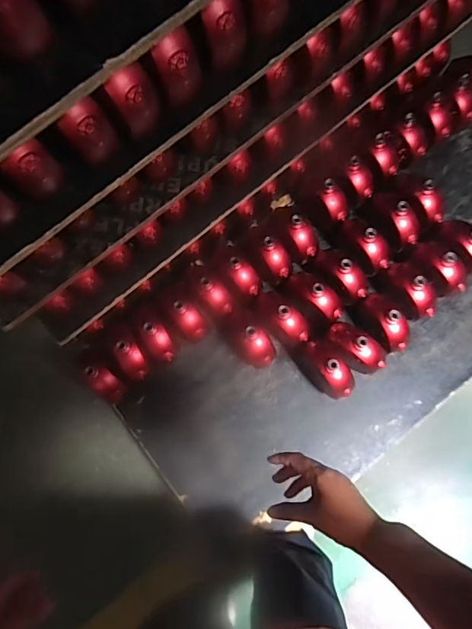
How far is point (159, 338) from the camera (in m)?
0.973
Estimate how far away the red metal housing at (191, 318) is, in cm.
100.7
